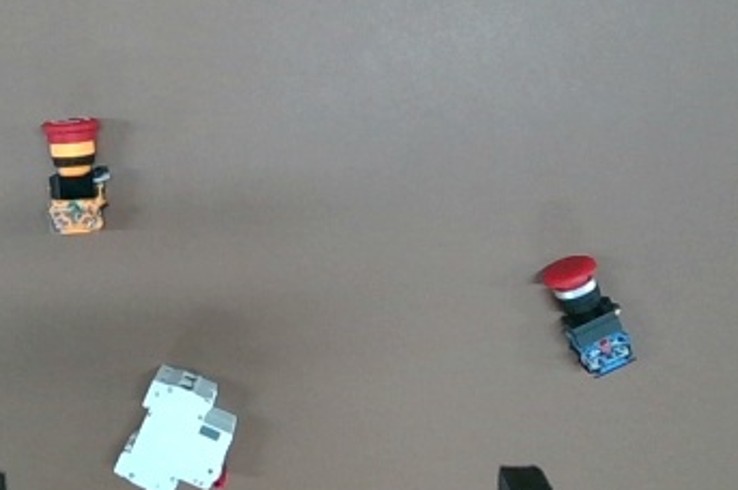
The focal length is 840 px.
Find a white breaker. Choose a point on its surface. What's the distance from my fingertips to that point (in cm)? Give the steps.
Where the fingertips would meet: at (253, 484), depth ≈ 16.4 cm
White breaker: at (181, 441), depth ≈ 56.9 cm
Ahead = object depth − fingertip depth = 56.9 − 16.4 = 40.5 cm
Right of the fingertips ≈ -7.6 cm
Down from the fingertips ≈ 11.8 cm
Straight-line distance = √(ahead² + right² + down²) = √(40.5² + (-7.6)² + 11.8²) = 42.9 cm
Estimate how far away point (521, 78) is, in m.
0.576
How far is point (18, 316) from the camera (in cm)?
59.7
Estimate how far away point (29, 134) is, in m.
0.584
